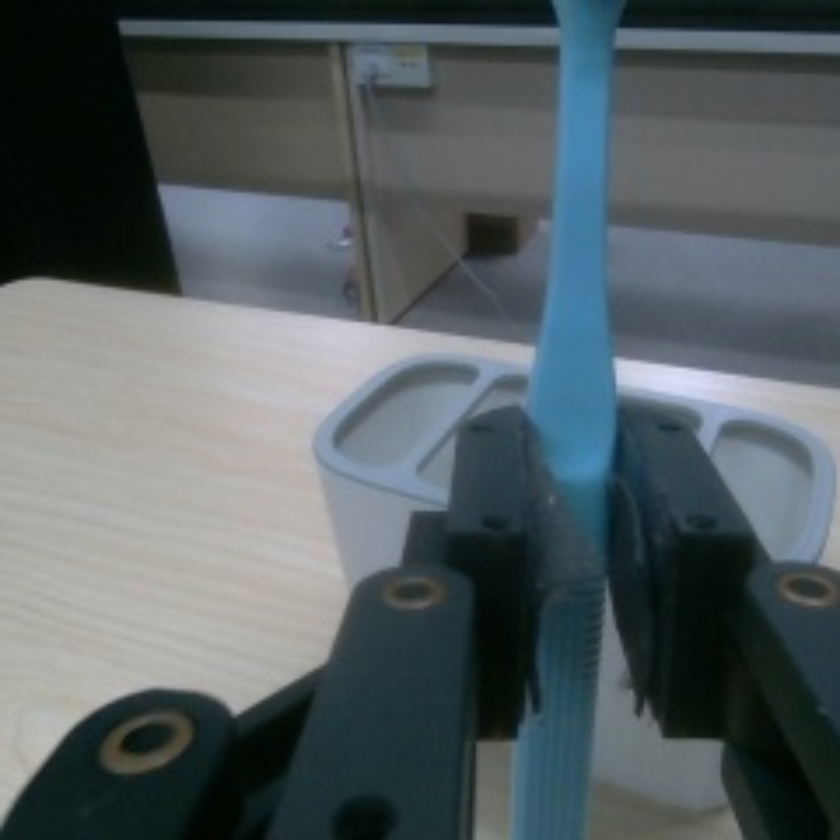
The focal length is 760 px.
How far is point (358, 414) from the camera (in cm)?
25.1
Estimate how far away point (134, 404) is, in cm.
46.5
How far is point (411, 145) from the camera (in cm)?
161.5
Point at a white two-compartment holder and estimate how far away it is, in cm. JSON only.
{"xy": [383, 439], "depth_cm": 26.0}
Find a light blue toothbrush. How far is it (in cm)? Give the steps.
Location: (575, 404)
Edges: (532, 418), (613, 421)
Apparent span = sqrt((613 - 532)**2 + (421 - 418)**2) = 81 px
True span ~ 1.0 cm
Distance from the camera = focal length * true span / apparent span = 760 * 1.0 / 81 = 9.4 cm
